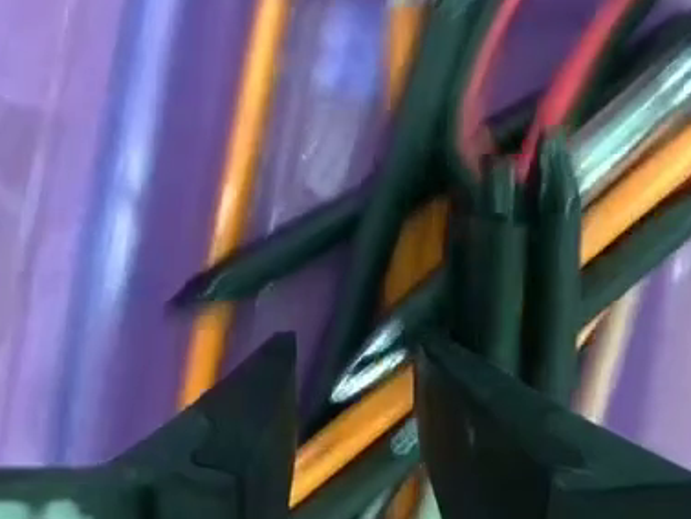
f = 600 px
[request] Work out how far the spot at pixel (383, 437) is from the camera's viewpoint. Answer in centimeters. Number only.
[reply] 11.6
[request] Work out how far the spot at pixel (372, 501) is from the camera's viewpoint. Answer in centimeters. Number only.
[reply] 11.7
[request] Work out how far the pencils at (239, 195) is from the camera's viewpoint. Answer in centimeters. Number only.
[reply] 13.6
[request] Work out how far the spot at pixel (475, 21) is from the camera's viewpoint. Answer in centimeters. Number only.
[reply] 12.0
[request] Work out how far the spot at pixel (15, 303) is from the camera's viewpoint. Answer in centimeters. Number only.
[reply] 13.5
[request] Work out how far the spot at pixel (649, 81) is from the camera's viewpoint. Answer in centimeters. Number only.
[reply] 11.4
